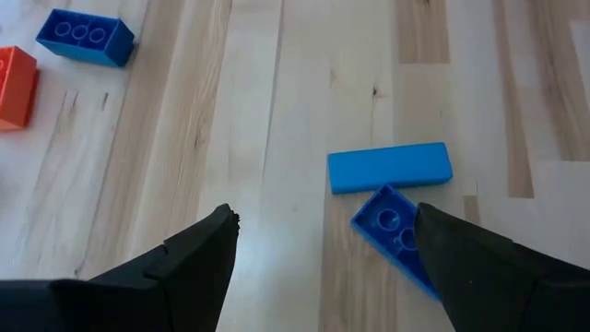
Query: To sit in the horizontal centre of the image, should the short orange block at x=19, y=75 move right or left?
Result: right
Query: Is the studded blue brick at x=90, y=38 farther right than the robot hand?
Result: No.
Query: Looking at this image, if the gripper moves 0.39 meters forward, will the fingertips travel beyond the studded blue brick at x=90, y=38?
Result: Yes.
